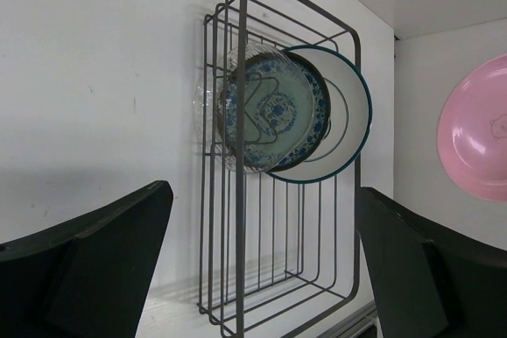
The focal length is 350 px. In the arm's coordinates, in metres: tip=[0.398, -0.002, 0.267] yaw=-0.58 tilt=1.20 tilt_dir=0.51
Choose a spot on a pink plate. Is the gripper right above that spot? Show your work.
Pink plate: pixel (496, 128)
Spot straight below the gripper: (58, 184)
Offset right in the image ≈ 0.418 m
Offset up in the image ≈ 0.077 m
Image right, in the arm's axes = (cos(yaw), sin(yaw)) = (cos(-0.58), sin(-0.58)) = (0.836, -0.548)
Image up, in the arm's axes = (-sin(yaw), cos(yaw)) = (0.548, 0.836)
Move = offset right × image right + offset up × image up = 0.418 × (0.836, -0.548) + 0.077 × (0.548, 0.836) = (0.392, -0.165) m
Target = tip + move = (0.398, -0.002) + (0.392, -0.165) = (0.790, -0.167) m
Distance to move = √(0.392² + (-0.165)²) = 0.425 m
Lined up (within 0.02 m)? 0.425 ≥ 0.02, so no
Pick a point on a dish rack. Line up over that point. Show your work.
Dish rack: pixel (280, 242)
Spot straight below the gripper: (58, 184)
Offset right in the image ≈ 0.325 m
Offset up in the image ≈ -0.092 m
Image right, in the arm's axes = (cos(yaw), sin(yaw)) = (cos(-0.58), sin(-0.58)) = (0.836, -0.548)
Image up, in the arm's axes = (-sin(yaw), cos(yaw)) = (0.548, 0.836)
Move = offset right × image right + offset up × image up = 0.325 × (0.836, -0.548) + (-0.092) × (0.548, 0.836) = (0.221, -0.255) m
Target = tip + move = (0.398, -0.002) + (0.221, -0.255) = (0.619, -0.257) m
Distance to move = √(0.221² + (-0.255)²) = 0.337 m
Lined up before moving (within 0.02 m)? 0.337 ≥ 0.02, so no
